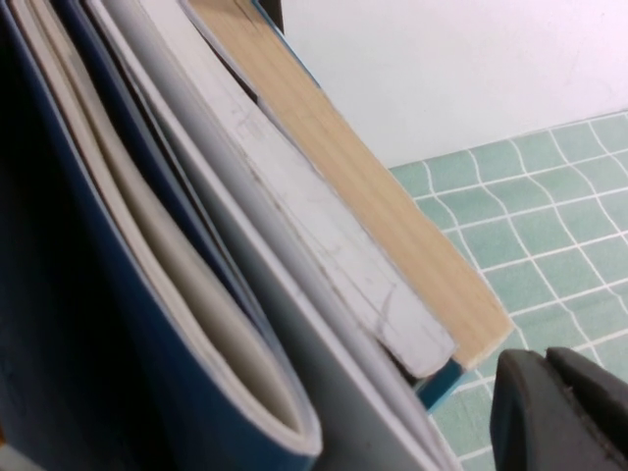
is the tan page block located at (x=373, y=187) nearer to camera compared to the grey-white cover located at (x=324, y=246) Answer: no
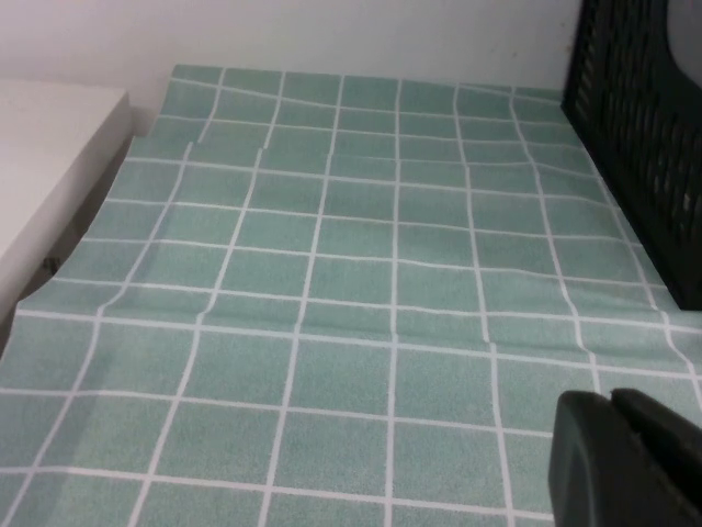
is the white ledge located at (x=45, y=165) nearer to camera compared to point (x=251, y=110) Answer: yes
